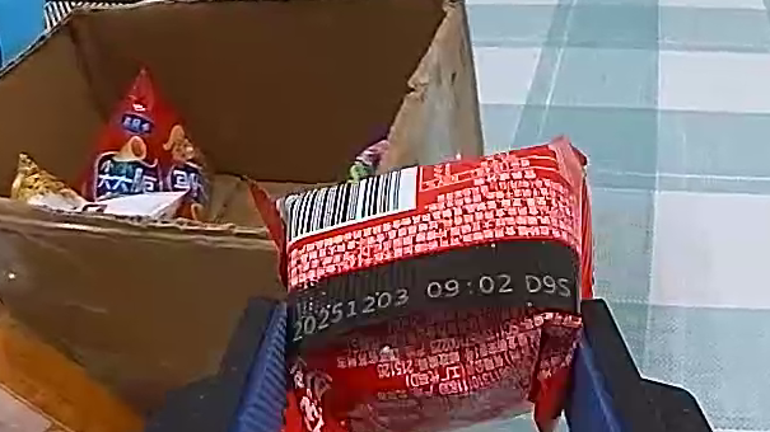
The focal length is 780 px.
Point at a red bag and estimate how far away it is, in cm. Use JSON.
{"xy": [441, 285], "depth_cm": 11.3}
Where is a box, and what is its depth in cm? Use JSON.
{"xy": [285, 84], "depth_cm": 36.8}
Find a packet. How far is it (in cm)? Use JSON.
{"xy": [144, 148], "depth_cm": 33.0}
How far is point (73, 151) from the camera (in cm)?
36.0
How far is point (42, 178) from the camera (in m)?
0.313
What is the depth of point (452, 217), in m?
0.120
